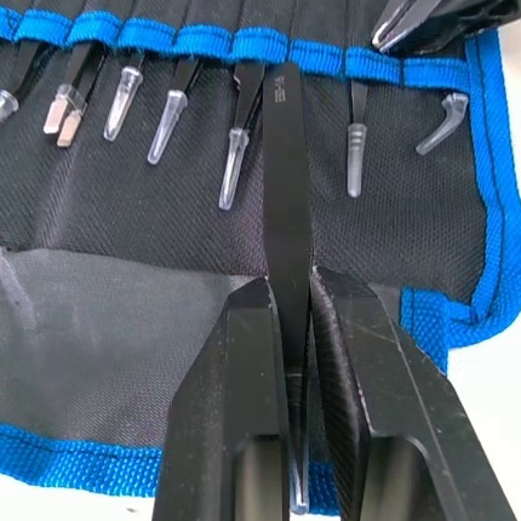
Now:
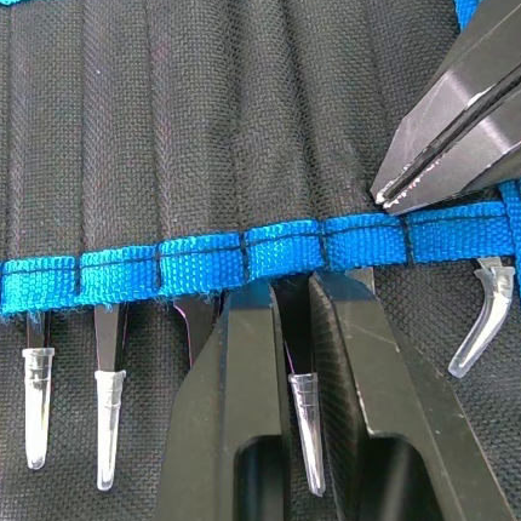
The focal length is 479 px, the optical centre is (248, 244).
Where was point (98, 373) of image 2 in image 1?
[171, 91]
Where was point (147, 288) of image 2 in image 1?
[220, 52]
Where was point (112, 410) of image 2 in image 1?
[173, 115]
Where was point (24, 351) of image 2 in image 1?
[124, 69]
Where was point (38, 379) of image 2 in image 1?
[128, 87]
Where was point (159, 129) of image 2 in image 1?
out of view
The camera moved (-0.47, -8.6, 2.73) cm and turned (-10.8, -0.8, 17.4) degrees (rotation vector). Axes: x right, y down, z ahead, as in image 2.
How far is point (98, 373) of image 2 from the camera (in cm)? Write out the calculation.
Match in image 1: (171, 91)
Lens distortion: small
Corrected for the turn = (171, 91) rotated by (10.8, 0.8, -17.4) degrees = (112, 18)
Parallax in y = 18 - 373 = -355 px
Pixels from centre = 18 - 244 = -226 px
Depth = (focal length · move down - pixels from centre · move ahead) / parallax = (479 · (-8.6) - (-226) · 2.73) / (-355) = (-4119.4 - (-616.98)) / (-355) = -3502.42 / (-355) = 9.9 cm
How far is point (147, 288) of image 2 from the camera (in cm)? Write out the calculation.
Match in image 1: (220, 52)
Lens distortion: small
Corrected for the turn = (220, 52) rotated by (10.8, 0.8, -17.4) degrees = (148, -42)
Parallax in y = -42 - 288 = -330 px
Pixels from centre = -42 - 244 = -286 px
Depth = (focal length · move down - pixels from centre · move ahead) / parallax = (479 · (-8.6) - (-286) · 2.73) / (-330) = (-4119.4 - (-780.78)) / (-330) = -3338.62 / (-330) = 10.1 cm
